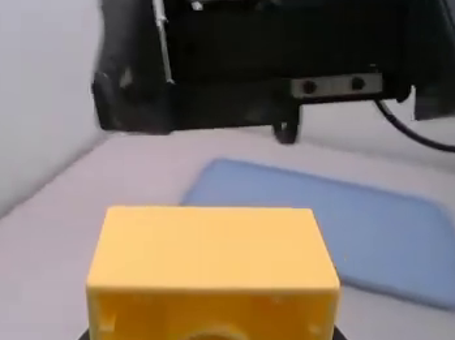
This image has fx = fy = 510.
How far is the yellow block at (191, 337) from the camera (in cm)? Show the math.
True size ≈ 3.0 cm
Edges: (90, 337), (331, 337)
Size in the image = 331 - 90 = 241 px
Distance = focal length * true size / size in the image = 510 * 3.0 / 241 = 6.3 cm
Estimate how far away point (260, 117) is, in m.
0.216
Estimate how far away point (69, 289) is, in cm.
53.9
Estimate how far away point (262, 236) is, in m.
0.067
